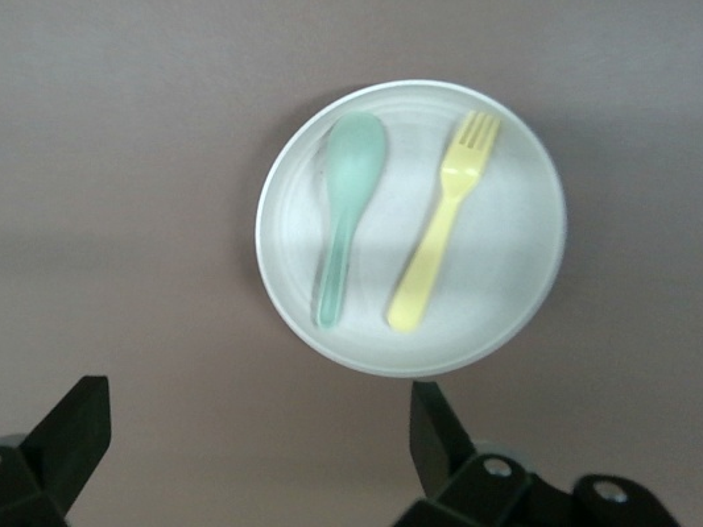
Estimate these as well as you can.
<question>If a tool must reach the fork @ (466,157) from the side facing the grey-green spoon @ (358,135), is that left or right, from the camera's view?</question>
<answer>left</answer>
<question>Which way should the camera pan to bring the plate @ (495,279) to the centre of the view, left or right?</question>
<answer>right</answer>
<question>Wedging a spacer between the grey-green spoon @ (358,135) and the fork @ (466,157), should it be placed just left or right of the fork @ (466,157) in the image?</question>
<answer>left</answer>
